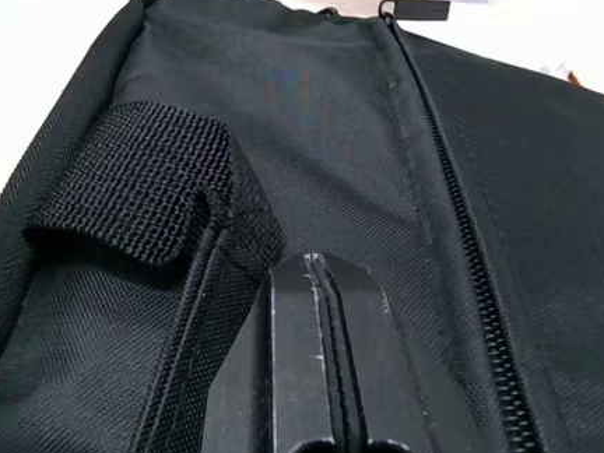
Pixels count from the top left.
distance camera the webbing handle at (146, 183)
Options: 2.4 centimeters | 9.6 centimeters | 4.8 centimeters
9.6 centimeters
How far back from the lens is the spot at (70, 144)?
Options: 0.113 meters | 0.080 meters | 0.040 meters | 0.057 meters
0.113 meters
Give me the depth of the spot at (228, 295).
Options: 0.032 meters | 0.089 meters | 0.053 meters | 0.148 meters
0.089 meters
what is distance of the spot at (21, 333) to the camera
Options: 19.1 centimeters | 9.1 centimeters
9.1 centimeters
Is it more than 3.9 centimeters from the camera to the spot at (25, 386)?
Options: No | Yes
Yes
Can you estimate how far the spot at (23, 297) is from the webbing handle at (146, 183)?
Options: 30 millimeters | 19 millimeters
30 millimeters
